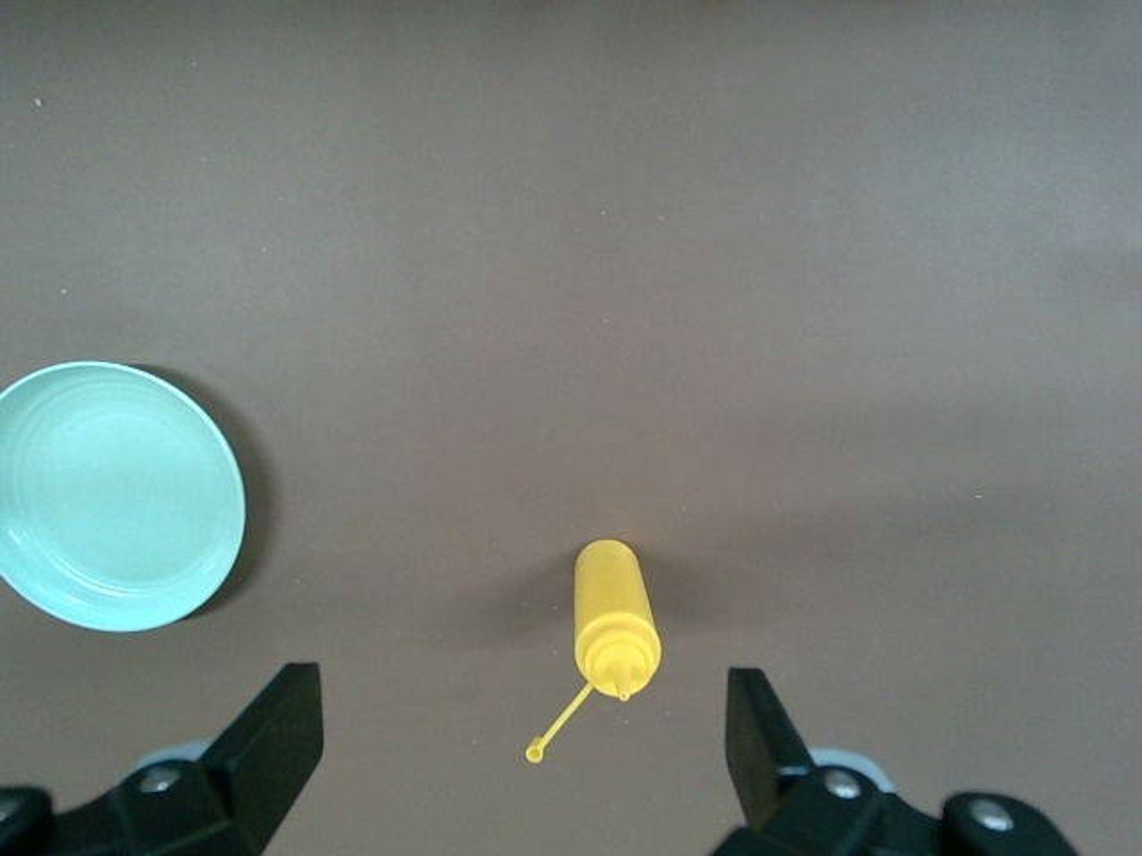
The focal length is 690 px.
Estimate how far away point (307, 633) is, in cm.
52.9
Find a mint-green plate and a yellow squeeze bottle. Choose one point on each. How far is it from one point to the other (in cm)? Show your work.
Mint-green plate: at (120, 480), depth ≈ 50.2 cm
Yellow squeeze bottle: at (616, 637), depth ≈ 37.5 cm
Gap in the image plane ≈ 36.4 cm
Depth gap = 50.2 - 37.5 = 12.7 cm
Straight-line distance = sqrt(gap in the image plane^2 + depth gap^2) = sqrt(36.4^2 + 12.7^2) = 38.6 cm
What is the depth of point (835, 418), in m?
0.495
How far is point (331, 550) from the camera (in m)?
0.517
